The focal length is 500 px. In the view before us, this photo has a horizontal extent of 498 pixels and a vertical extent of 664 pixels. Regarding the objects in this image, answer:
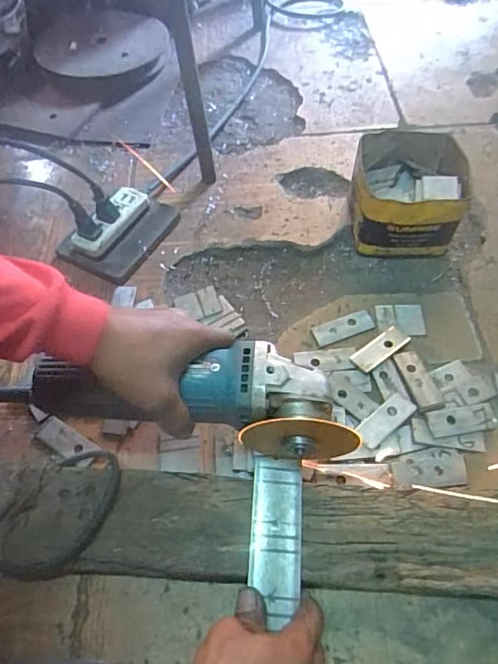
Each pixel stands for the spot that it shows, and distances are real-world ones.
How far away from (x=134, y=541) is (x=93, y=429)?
5.12 inches

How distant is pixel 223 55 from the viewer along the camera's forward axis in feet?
2.89

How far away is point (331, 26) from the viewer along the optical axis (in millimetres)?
915

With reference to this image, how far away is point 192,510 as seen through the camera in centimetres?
41.1

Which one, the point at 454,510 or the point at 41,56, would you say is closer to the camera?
the point at 454,510

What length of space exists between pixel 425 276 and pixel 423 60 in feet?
1.62

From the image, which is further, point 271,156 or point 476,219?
point 271,156

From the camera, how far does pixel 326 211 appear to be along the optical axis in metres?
0.65

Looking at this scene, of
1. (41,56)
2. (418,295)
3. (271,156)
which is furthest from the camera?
(41,56)

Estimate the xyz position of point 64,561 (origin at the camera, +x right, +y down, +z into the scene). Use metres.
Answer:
(-0.148, 0.185, 0.404)

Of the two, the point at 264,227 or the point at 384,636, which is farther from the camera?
the point at 264,227

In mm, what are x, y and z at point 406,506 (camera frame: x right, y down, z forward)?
(128, 141, 406)

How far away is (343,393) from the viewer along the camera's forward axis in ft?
1.61

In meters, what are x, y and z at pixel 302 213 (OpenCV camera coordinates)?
(0.069, -0.154, 0.650)

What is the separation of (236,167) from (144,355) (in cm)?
43.0

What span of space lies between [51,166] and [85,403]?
18.05 inches

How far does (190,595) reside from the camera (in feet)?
1.36

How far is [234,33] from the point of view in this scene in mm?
914

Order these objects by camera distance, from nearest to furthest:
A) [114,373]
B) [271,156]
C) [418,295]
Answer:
1. [114,373]
2. [418,295]
3. [271,156]

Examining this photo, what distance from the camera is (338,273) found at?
2.000 feet

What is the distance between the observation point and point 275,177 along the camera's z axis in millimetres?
695

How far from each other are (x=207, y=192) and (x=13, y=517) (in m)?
0.45

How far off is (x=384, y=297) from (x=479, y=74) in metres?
0.53
